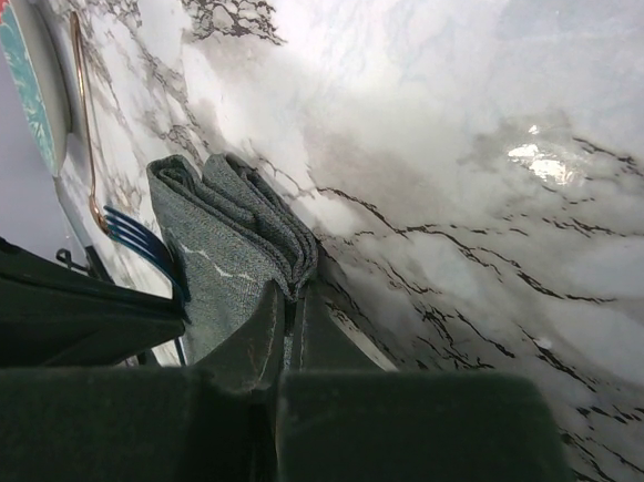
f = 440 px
depth order the spot at pixel (327, 197) vs the copper spoon at (83, 104) - farther: copper spoon at (83, 104)
3D distance between the copper spoon at (83, 104) and the spot at pixel (327, 197) (inches): 12
depth order the spot at pixel (542, 143) vs the spot at pixel (53, 291) - farther: spot at pixel (53, 291)
the spot at pixel (573, 207) distance from lens (inches): 3
the spot at pixel (481, 222) camera depth (inches): 4
distance the spot at pixel (542, 143) to the spot at pixel (620, 289) (inches): 1
distance from camera to the spot at pixel (620, 289) (inches): 3
camera-to-spot at pixel (520, 67) distance (inches): 3
